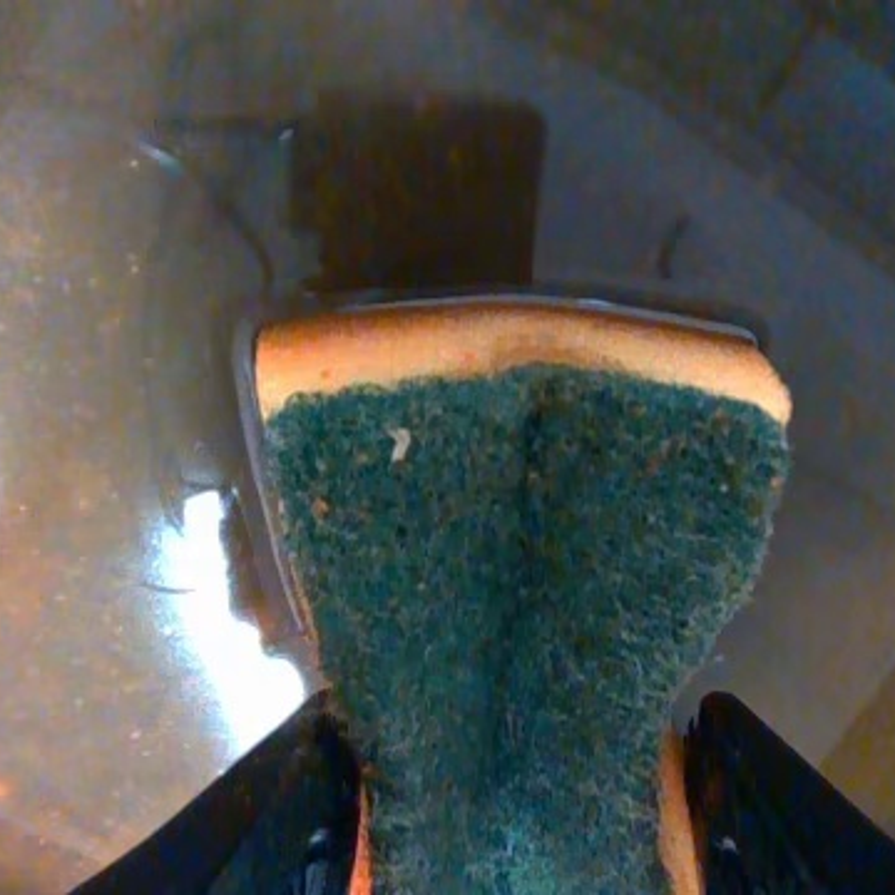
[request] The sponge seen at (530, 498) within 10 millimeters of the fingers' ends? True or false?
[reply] False.
